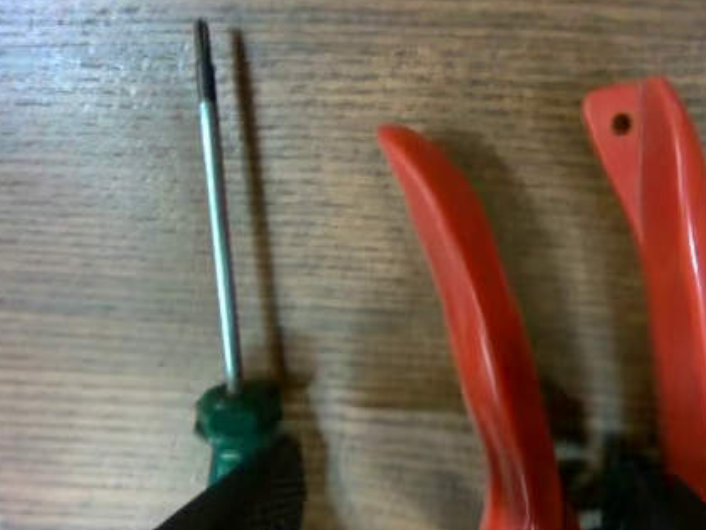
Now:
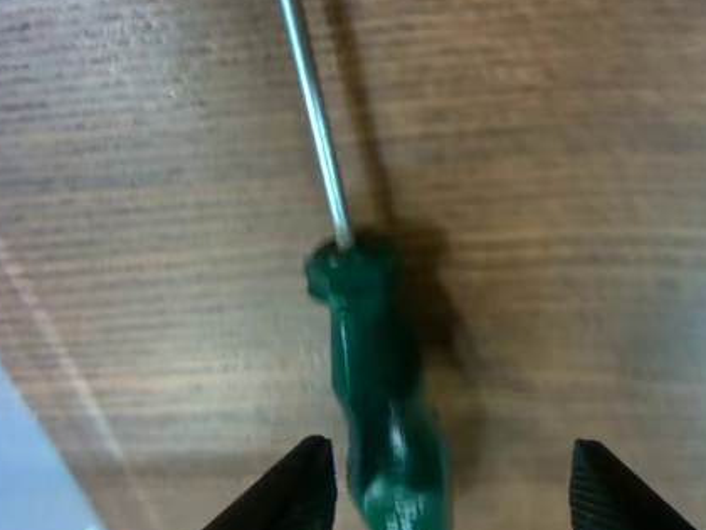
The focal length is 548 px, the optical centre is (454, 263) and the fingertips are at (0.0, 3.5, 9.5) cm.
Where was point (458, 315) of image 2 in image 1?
[332, 459]
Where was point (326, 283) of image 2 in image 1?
[208, 422]
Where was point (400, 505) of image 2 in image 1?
out of view
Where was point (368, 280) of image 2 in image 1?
[247, 424]
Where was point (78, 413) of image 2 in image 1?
out of view
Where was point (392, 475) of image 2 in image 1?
out of view
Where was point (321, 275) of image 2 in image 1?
[206, 414]
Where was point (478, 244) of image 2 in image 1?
[352, 402]
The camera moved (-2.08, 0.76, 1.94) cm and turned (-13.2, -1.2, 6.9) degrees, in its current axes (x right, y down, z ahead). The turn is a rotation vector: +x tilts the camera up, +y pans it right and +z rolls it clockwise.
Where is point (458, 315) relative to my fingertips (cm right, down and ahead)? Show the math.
Match in image 1: (332, 459)
Lens distortion: small
Corrected for the turn = (332, 459) rotated by (13.2, 1.2, -6.9) degrees = (366, 337)
Parallax in x = 366 - 458 = -92 px
Pixels from centre = 366 - 454 = -88 px
Depth = (focal length * move right - pixels from centre * move ahead) / parallax = (548 * (-2.08) - (-88) * 1.94) / (-92) = (-1139.84 - (-170.72)) / (-92) = -969.12 / (-92) = 10.5 cm
Right of the camera = (x - centre x) * depth / focal length = (458 - 454) * 10.5 / 548 = 0.1 cm
Down from the camera = (y - centre y) * depth / focal length = (315 - 263) * 10.5 / 548 = 1.0 cm
From the fingertips = (right, down, depth) - fingertips = (0.1, 1.0, 10.5) - (0.0, 3.5, 9.5) = (0.1, -2.5, 1.0) cm
If I closed now, would that point be between the fingertips? no
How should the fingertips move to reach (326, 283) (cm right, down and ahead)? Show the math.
Match in image 1: (208, 422)
Lens distortion: small
Corrected for the turn = (208, 422) rotated by (13.2, 1.2, -6.9) degrees = (244, 317)
Parallax in x = 244 - 326 = -82 px
Pixels from centre = 244 - 454 = -210 px
Depth = (focal length * move right - pixels from centre * move ahead) / parallax = (548 * (-2.08) - (-210) * 1.94) / (-82) = (-1139.84 - (-407.4)) / (-82) = -732.44 / (-82) = 8.9 cm
Right of the camera = (x - centre x) * depth / focal length = (326 - 454) * 8.9 / 548 = -2.1 cm
Down from the camera = (y - centre y) * depth / focal length = (283 - 263) * 8.9 / 548 = 0.3 cm
From the fingertips = (right, down, depth) - fingertips = (-2.1, 0.3, 8.9) - (0.0, 3.5, 9.5) = (-2.1, -3.2, -0.6) cm
If I closed now, would that point be between the fingertips? no
